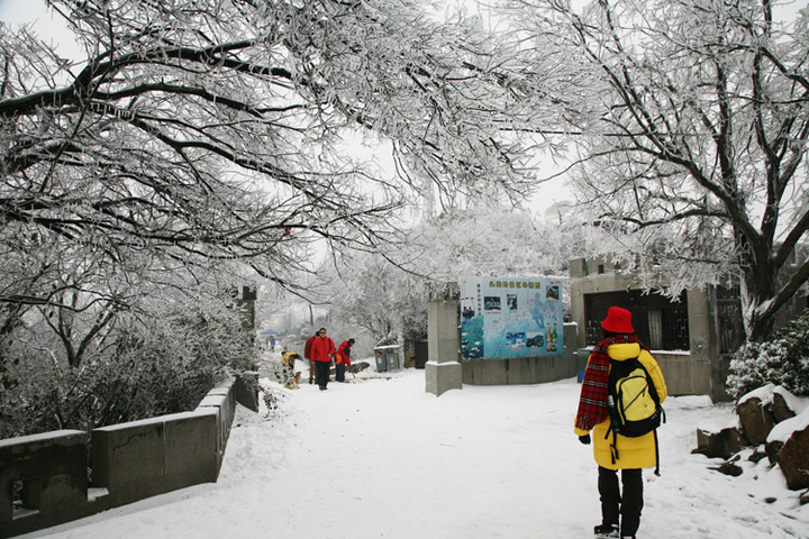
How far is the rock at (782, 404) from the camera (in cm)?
556.6
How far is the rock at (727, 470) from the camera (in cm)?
559.4
